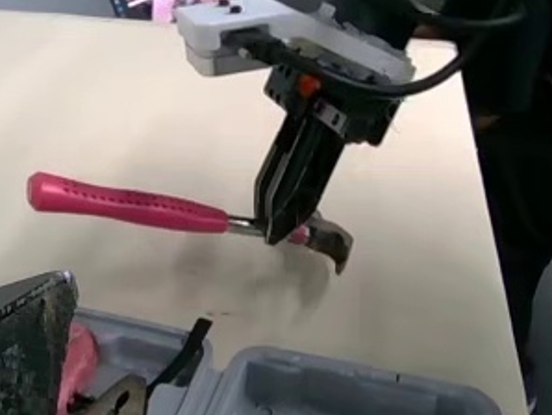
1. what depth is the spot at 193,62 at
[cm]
32.8cm
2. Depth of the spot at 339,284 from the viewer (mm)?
387mm
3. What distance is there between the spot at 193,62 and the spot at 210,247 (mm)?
121mm
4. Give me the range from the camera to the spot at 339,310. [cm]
36.9cm
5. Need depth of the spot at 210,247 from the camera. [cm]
41.1cm
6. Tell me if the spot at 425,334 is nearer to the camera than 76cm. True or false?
true
